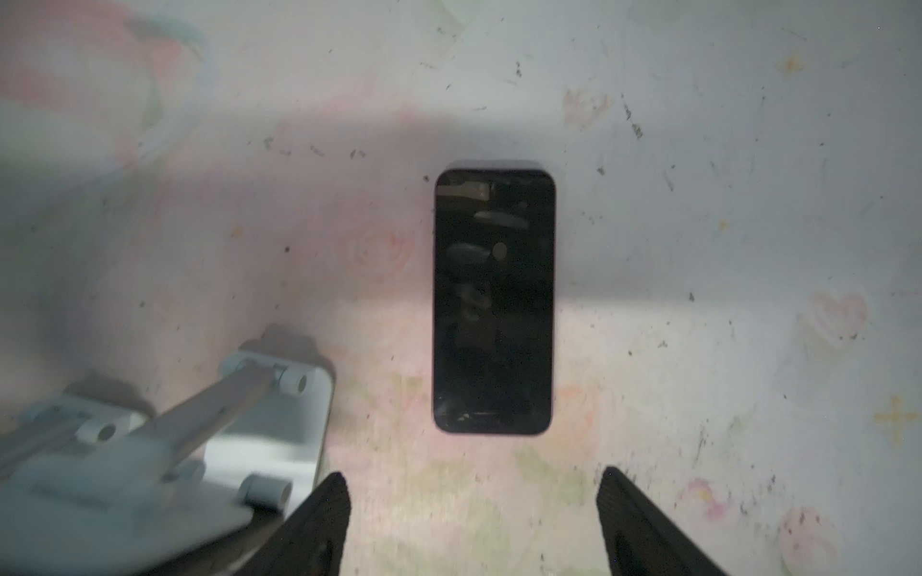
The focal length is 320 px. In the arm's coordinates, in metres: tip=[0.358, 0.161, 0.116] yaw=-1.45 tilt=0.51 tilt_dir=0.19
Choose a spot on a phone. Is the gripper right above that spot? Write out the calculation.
Phone: pixel (493, 299)
Spot straight below the gripper: (472, 401)
Offset right in the picture ≈ 0.014 m
Offset up in the picture ≈ 0.056 m
Picture right, in the arm's axes = (cos(yaw), sin(yaw)) = (cos(-1.45), sin(-1.45)) = (0.121, -0.993)
Picture up, in the arm's axes = (-sin(yaw), cos(yaw)) = (0.993, 0.121)
Move = offset right × picture right + offset up × picture up = 0.014 × (0.121, -0.993) + 0.056 × (0.993, 0.121) = (0.057, -0.007) m
New position = tip + move = (0.358, 0.161) + (0.057, -0.007) = (0.415, 0.154) m
Length of the move = √(0.057² + (-0.007)²) = 0.057 m
Lined up (within 0.02 m)? 0.057 ≥ 0.02, so no
